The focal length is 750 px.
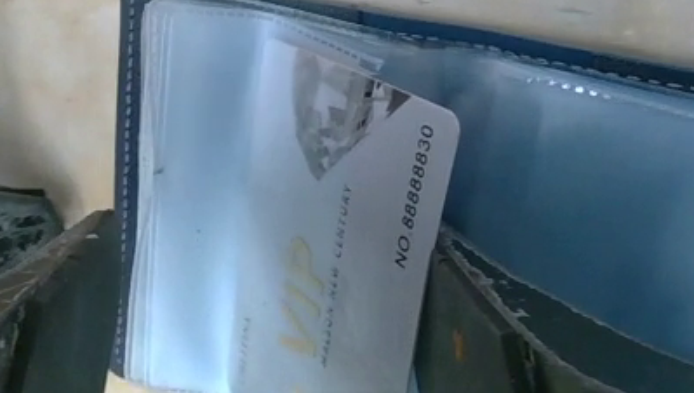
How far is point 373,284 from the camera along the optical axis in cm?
13.9

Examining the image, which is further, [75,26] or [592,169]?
[75,26]

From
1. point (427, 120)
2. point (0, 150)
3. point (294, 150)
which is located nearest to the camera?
point (427, 120)

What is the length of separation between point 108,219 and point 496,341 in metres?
0.075

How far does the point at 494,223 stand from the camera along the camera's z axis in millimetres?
146

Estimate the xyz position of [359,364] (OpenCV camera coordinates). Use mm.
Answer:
(2, 31, 146)

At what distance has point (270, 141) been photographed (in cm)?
15.7

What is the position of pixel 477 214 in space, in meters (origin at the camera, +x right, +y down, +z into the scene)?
(0.024, 0.003, 0.146)

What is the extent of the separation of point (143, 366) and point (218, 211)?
1.84 inches

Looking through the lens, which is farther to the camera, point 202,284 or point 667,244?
point 202,284

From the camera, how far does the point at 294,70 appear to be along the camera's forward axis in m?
0.148

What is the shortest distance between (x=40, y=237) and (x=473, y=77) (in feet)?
0.392

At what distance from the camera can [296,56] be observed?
147 mm

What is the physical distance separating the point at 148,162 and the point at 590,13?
0.332 ft

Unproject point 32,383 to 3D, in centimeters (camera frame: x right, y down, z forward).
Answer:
(-3.9, 2.3, 9.1)

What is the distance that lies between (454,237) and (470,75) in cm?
3.2

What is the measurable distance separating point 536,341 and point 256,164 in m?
0.087

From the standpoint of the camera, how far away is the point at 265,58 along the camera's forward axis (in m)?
0.156

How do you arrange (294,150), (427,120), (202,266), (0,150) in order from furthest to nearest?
(0,150) > (202,266) > (294,150) > (427,120)

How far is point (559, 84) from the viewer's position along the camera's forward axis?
0.135 metres

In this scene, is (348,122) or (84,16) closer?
(348,122)

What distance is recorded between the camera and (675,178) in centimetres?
13.0

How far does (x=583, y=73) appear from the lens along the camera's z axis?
134 millimetres
